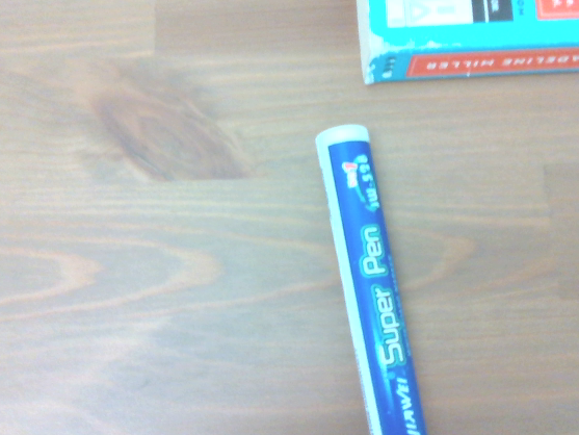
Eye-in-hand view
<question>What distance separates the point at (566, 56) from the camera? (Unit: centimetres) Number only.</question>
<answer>20</answer>
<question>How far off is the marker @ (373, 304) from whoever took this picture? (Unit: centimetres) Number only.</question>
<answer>19</answer>
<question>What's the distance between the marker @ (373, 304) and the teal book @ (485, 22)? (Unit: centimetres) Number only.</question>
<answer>9</answer>
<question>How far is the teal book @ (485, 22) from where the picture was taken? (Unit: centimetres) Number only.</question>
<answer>19</answer>
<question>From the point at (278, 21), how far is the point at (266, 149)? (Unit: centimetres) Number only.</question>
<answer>5</answer>
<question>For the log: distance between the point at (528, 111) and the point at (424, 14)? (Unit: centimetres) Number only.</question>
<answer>5</answer>
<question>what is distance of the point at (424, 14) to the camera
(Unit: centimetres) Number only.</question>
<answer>19</answer>
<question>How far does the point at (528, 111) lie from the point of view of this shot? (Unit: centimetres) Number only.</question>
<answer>21</answer>
